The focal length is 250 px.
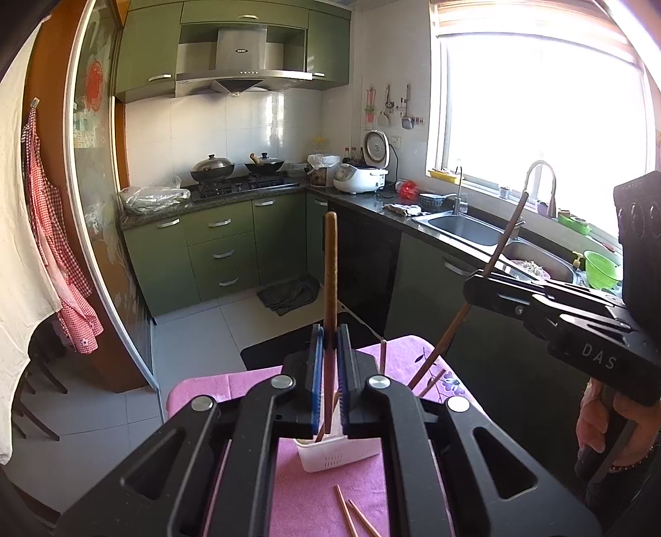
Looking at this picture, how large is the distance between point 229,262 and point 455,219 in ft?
4.75

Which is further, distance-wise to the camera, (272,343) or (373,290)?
(272,343)

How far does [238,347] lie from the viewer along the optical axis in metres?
1.46

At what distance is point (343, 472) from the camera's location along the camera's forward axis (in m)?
0.31

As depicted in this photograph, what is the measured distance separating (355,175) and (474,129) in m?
0.84

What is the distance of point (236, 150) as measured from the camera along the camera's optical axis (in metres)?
1.80

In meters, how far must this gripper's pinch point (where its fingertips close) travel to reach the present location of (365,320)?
1.46

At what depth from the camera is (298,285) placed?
2.02m

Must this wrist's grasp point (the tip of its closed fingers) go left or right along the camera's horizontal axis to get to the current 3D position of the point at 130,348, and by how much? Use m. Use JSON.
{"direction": "left", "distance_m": 0.941}

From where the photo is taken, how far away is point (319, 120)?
2.06m

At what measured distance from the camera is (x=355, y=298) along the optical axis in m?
1.56

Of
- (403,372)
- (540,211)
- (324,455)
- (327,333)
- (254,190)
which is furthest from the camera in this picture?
(254,190)

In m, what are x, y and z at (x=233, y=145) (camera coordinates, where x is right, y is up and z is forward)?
(-0.763, 1.009, 1.767)

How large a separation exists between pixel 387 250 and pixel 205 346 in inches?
48.58

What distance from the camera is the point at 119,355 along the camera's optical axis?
0.88m

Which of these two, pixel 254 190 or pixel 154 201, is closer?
pixel 154 201

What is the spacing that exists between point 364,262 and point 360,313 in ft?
1.22

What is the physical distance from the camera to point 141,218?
1.19 m

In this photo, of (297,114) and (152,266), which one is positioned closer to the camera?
(152,266)

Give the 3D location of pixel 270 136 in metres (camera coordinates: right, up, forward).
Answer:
(-0.487, 1.143, 1.909)

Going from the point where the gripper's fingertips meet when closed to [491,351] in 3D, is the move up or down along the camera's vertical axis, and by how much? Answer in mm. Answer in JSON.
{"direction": "down", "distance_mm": 285}

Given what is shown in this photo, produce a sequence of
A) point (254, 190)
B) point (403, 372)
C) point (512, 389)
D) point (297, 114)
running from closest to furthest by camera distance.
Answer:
point (403, 372), point (512, 389), point (254, 190), point (297, 114)

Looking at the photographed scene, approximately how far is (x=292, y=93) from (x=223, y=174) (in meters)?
1.02

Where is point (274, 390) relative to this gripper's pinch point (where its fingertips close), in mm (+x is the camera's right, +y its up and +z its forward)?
(-17, -4, -56)

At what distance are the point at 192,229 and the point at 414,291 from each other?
1.32 meters

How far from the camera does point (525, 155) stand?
0.99 meters

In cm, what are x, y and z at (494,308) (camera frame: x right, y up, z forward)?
(9.5, -2.1, 12.2)
